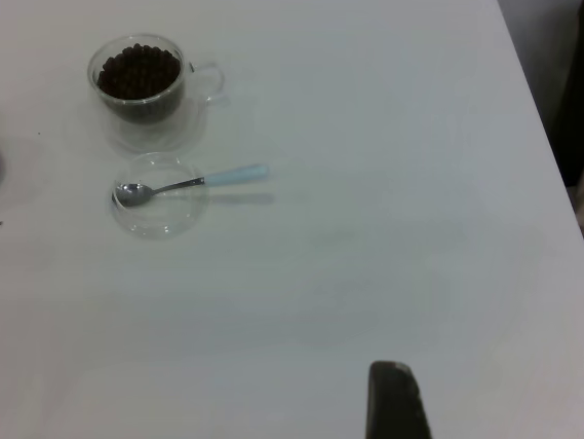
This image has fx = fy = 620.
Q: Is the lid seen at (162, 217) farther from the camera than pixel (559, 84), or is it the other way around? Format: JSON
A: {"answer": "pixel (559, 84)"}
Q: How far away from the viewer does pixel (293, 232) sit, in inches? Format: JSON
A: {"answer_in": 21.6}
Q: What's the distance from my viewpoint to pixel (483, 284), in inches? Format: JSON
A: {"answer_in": 20.4}
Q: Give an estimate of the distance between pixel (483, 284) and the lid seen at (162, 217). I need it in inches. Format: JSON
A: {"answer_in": 11.1}
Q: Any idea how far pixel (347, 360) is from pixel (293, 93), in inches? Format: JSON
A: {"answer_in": 11.4}
